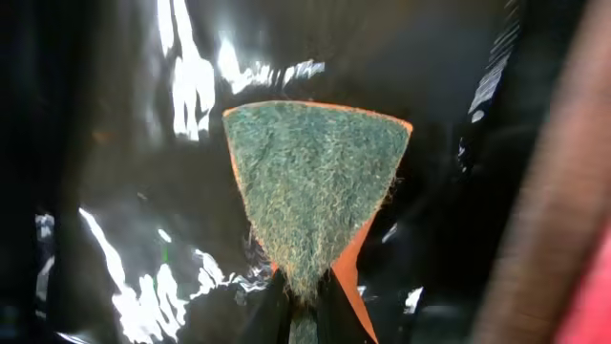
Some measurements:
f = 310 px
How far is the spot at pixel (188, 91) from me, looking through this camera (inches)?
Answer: 5.5 inches.
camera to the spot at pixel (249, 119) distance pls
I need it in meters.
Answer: 0.098 meters.
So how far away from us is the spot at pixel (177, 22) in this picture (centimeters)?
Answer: 13.5 centimeters.
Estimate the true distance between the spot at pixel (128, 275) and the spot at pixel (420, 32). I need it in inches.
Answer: 7.0 inches.
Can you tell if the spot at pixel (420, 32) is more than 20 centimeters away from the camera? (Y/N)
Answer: N.
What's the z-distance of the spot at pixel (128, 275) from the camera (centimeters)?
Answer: 15.4 centimeters.
